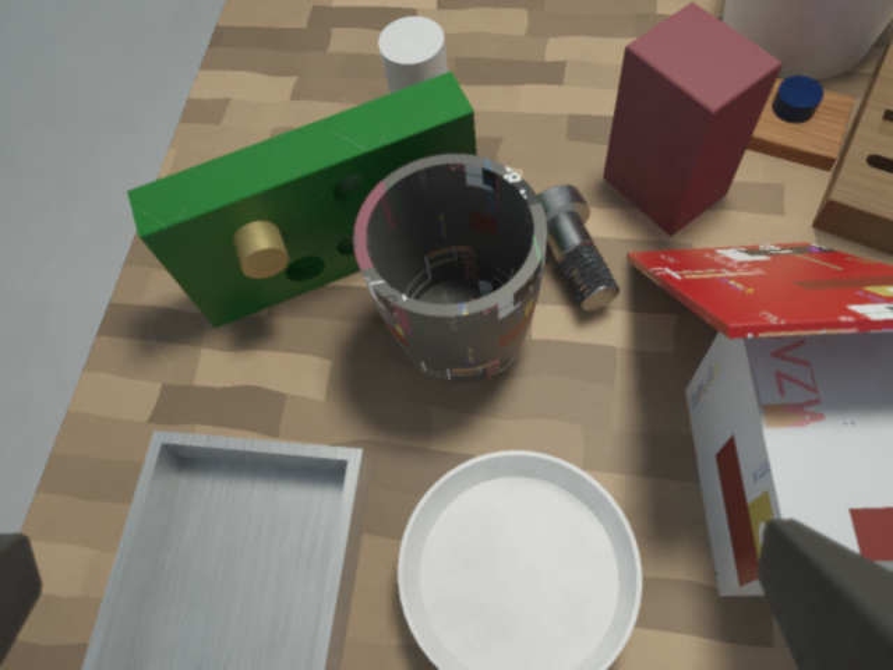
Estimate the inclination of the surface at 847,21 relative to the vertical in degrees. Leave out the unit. 4
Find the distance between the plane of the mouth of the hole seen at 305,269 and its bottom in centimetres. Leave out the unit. 0.8
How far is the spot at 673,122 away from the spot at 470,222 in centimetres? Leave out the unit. 9.6
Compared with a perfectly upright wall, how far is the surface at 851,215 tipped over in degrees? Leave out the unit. 1
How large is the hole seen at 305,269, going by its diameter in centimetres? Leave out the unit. 2.0
